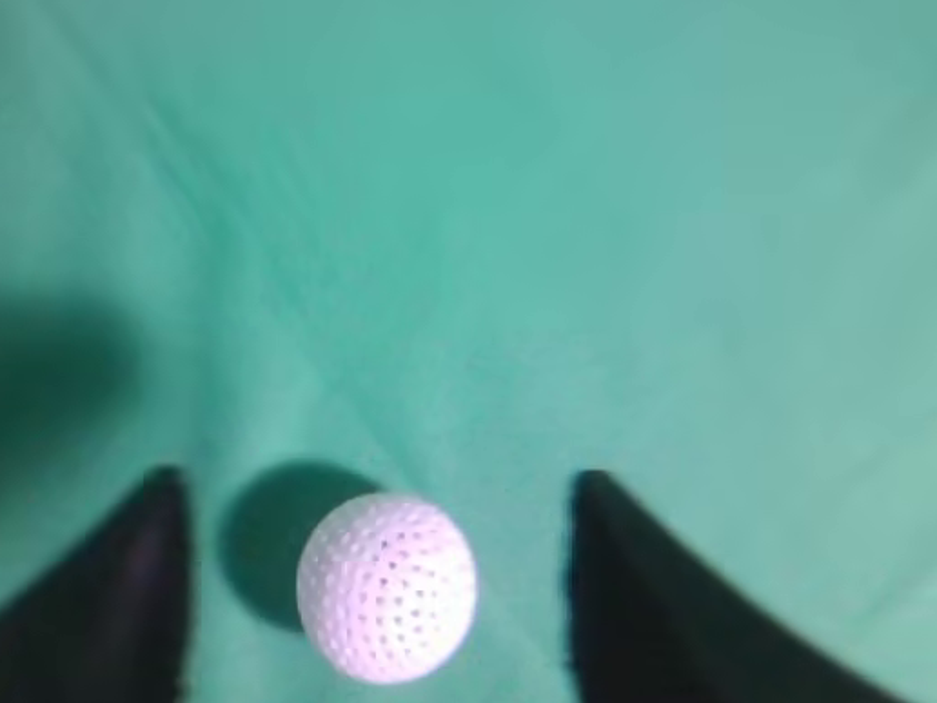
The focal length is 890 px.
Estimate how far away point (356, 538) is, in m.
0.211
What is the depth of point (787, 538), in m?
0.250
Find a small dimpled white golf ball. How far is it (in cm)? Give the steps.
Location: (389, 589)
Endpoints: (296, 588), (478, 588)
Apparent size = 478 - 296 = 182 px
Real size: about 4.4 cm
Depth = focal length * real size / apparent size = 890 * 4.4 / 182 = 21.5 cm
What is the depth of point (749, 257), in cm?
25.9
